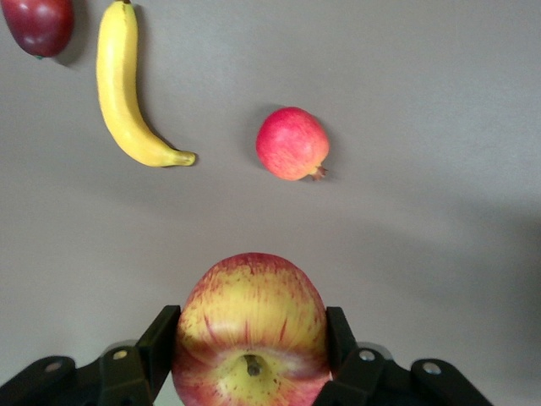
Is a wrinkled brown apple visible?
no
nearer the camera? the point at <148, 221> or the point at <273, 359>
point at <273, 359>
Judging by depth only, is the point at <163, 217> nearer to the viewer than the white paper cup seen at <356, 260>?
no white paper cup in this image
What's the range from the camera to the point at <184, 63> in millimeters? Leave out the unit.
385
